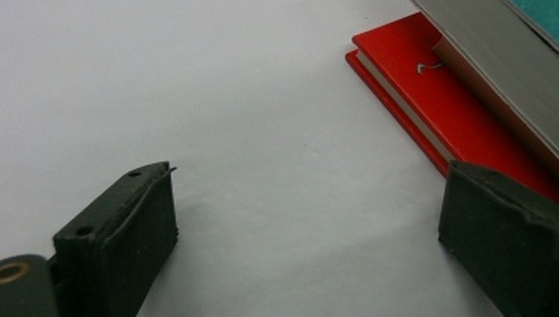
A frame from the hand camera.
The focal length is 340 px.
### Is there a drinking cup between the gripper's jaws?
No, there is no cup between the jaws.

### Quick one: depth of the teal-covered book at [517, 53] (millimeters)?
Somewhere near 83 mm.

### I want to know how far the red book at [453, 108] is from the camera. (Unit: millimeters)
About 109 mm from the camera.

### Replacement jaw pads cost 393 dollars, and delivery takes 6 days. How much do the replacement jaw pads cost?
The replacement jaw pads cost 393 dollars.

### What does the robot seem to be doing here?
It seems to be moving its open gripper near some stacked books, perhaps to pick one up.

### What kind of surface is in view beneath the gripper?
A plain white surface

